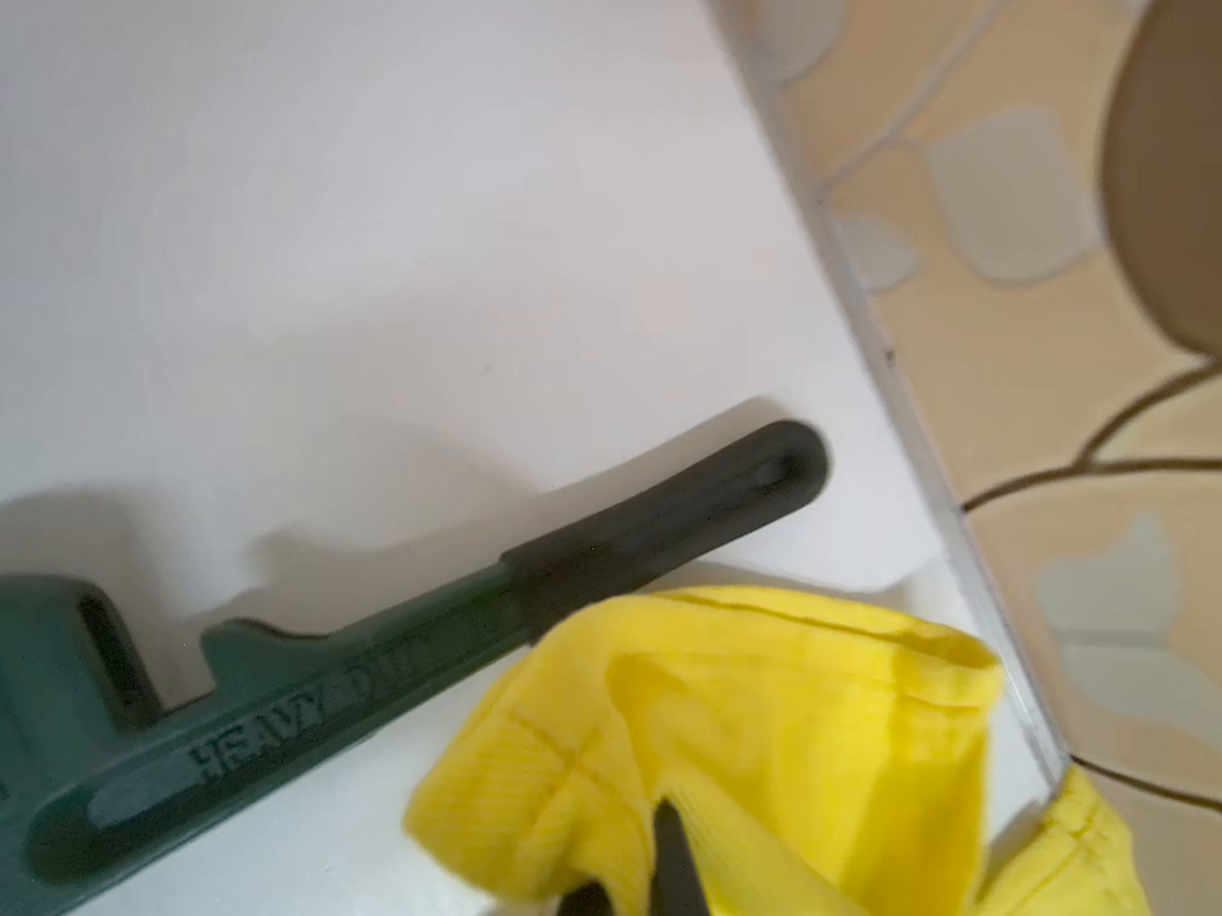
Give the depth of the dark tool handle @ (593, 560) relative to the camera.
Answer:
Around 6.0 inches.
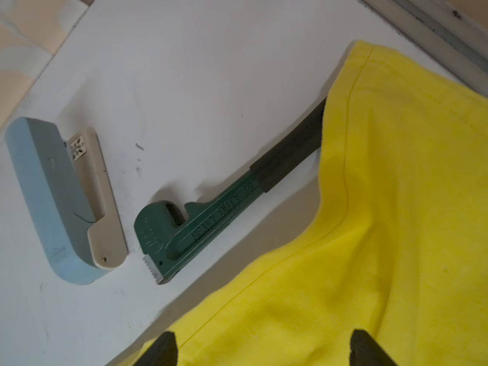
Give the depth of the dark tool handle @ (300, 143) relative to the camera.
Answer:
Around 7.3 inches.
